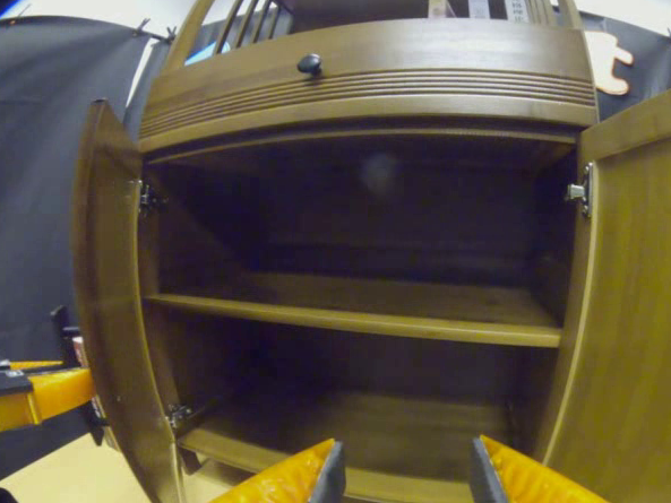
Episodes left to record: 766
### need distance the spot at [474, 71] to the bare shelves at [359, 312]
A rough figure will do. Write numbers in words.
thirty-one centimetres

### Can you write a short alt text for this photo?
An open wooden cabinet with two empty shelf spaces, seen from a robot's gripper camera.

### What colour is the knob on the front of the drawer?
The knob is black.

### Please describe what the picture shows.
A brown wooden cabinet stands with both doors open and nothing inside, with orange gripper fingers at the bottom of the view and dark fabric hanging behind.

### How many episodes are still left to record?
766 episodes

